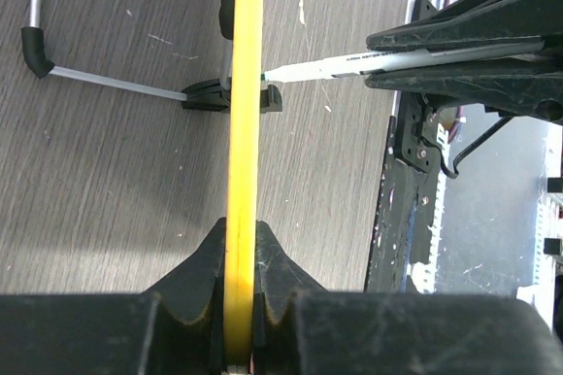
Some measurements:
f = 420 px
With the gripper as reference, the white marker sits to the right.
Measured along the approach axis, the fingertips are short of the white marker by 8.1cm.
Lining my fingers up with the yellow strip takes a sideways move of 0.2cm to the right.
